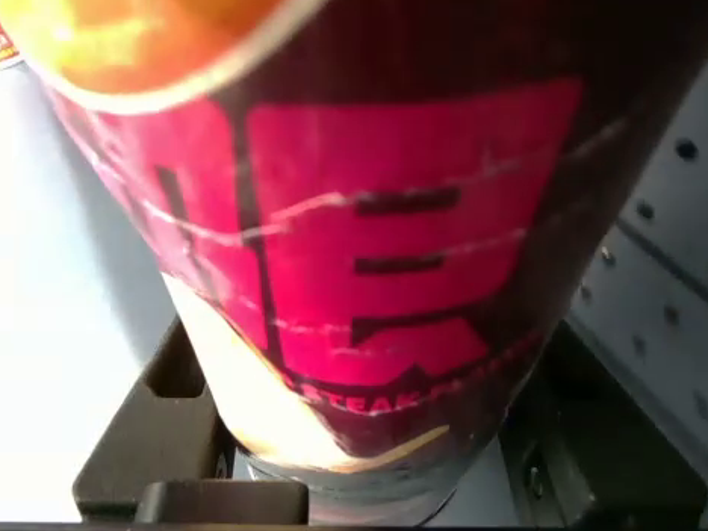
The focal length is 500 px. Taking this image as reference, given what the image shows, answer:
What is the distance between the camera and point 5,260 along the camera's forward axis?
265 millimetres

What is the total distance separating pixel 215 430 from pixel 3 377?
0.675ft

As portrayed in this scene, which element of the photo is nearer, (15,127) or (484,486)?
(484,486)

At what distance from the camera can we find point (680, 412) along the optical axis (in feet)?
0.58

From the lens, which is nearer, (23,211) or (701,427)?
(701,427)

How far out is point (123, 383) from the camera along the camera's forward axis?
0.22 m

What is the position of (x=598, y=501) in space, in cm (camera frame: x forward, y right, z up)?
(7.1, 3.4, -3.3)

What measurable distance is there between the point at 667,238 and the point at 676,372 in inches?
2.05

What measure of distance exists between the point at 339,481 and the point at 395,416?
23 mm

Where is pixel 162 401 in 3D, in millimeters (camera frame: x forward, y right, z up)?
(87, -34, -24)

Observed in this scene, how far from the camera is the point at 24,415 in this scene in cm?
21.8

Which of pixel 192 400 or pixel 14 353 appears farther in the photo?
pixel 14 353

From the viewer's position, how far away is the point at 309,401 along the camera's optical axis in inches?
2.46

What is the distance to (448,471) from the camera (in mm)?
86

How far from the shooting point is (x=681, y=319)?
15.6cm

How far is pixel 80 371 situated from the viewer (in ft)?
0.75

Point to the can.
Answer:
(359, 251)

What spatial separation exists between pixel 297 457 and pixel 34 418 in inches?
7.91
